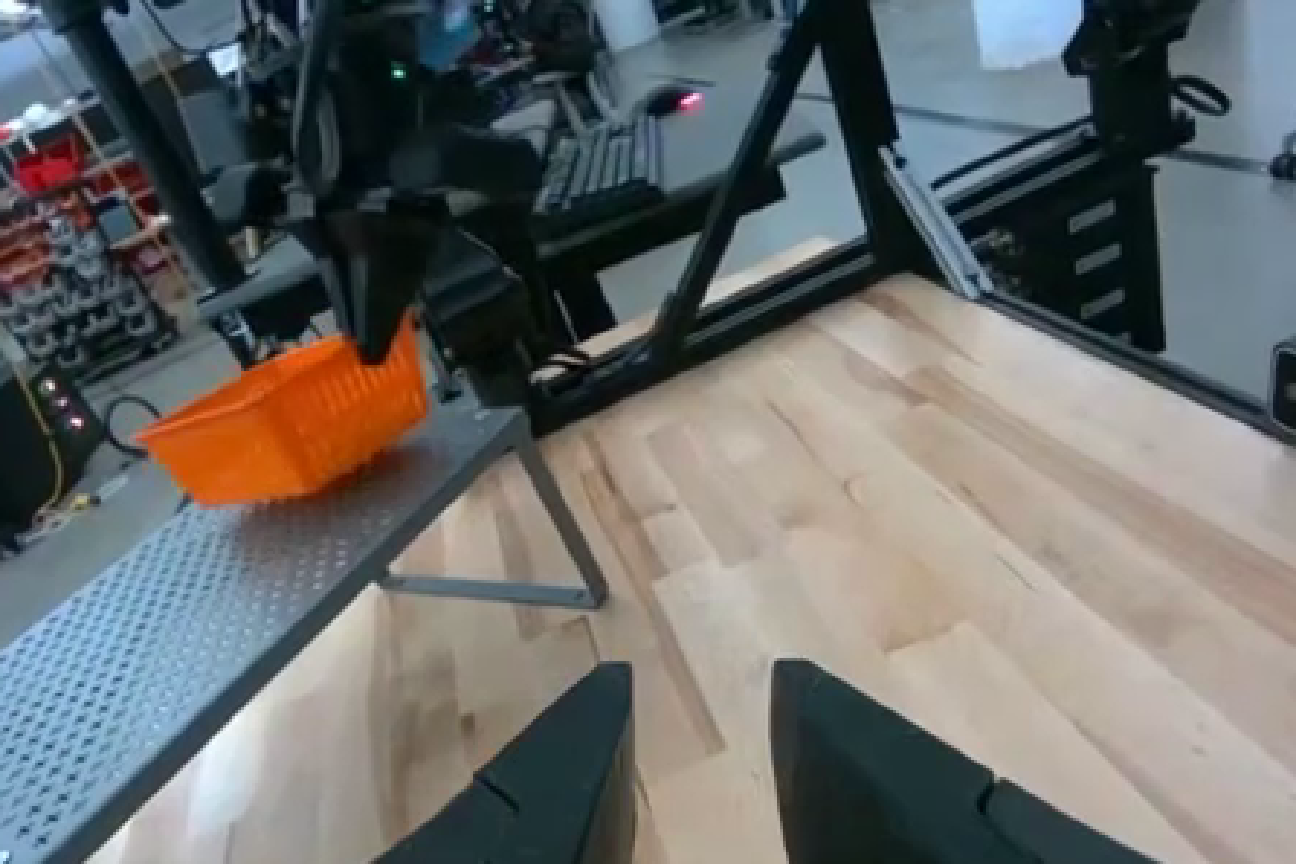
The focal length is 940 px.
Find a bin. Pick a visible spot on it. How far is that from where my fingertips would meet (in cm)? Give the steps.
Where the fingertips would meet: at (707, 695), depth ≈ 11.0 cm
Bin: at (279, 421), depth ≈ 44.3 cm
Forward = object depth - fingertip depth = 44.3 - 11.0 = 33.3 cm
Right of the fingertips ≈ -17.1 cm
Down from the fingertips ≈ -7.1 cm
Total distance = sqrt(forward^2 + right^2 + down^2) = sqrt(33.3^2 + (-17.1)^2 + (-7.1)^2) = 38.1 cm
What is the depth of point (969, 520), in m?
0.508
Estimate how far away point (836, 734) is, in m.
0.084
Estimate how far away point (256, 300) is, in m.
1.150
